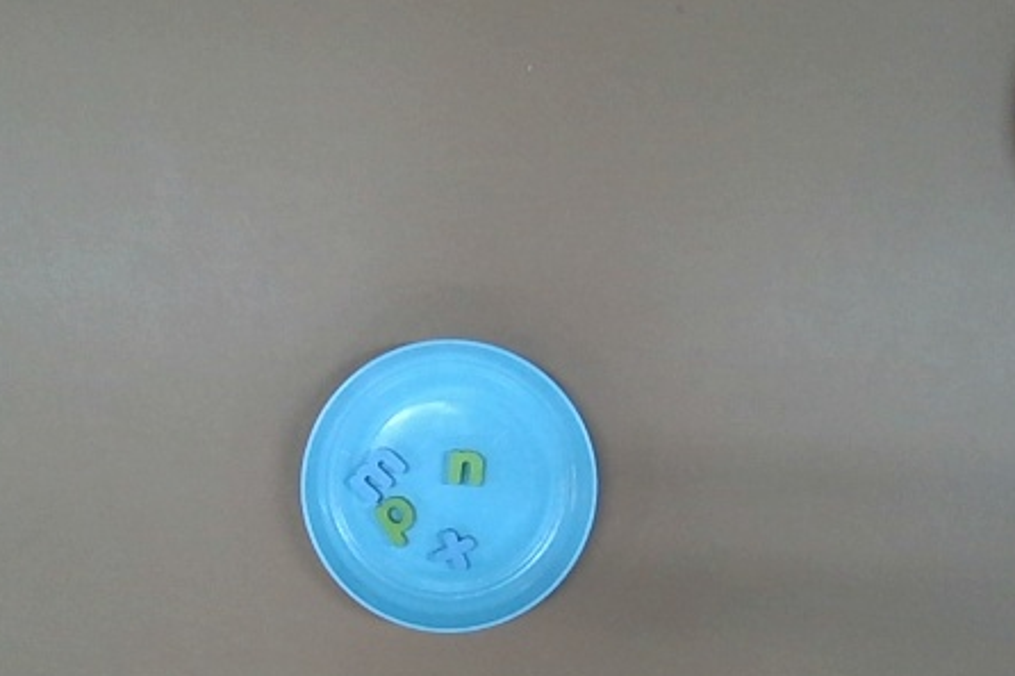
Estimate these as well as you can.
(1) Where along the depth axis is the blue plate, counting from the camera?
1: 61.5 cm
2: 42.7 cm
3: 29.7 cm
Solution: 1
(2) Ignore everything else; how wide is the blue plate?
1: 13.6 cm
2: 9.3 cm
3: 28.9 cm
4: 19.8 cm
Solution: 4
